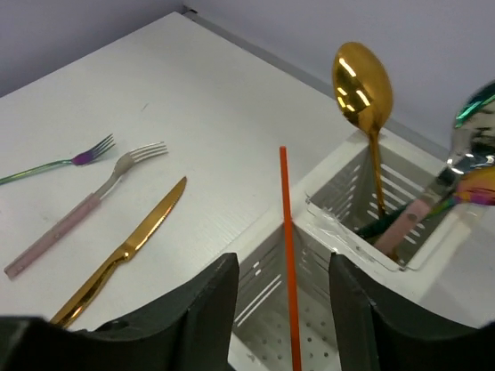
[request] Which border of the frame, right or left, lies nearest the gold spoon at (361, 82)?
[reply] right
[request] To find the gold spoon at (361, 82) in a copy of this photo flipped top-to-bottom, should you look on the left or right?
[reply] right
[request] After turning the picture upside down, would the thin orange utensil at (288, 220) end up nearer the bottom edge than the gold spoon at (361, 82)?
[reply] no
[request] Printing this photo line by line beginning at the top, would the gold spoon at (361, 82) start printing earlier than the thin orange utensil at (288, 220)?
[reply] yes
